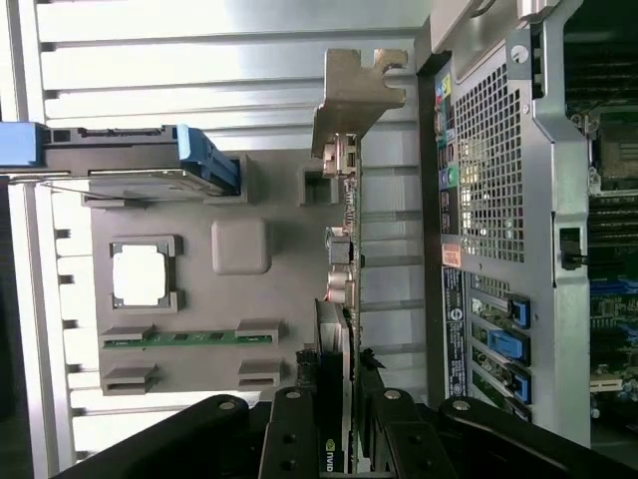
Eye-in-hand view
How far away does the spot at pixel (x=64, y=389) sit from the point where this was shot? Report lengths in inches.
13.8 inches
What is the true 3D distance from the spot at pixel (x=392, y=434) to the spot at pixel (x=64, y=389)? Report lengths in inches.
14.6 inches
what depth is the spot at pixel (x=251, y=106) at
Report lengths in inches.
13.4 inches
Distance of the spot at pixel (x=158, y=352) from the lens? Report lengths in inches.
13.4 inches
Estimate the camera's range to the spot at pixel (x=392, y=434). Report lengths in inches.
3.3 inches
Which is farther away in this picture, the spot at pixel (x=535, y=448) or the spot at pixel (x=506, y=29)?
The spot at pixel (x=506, y=29)
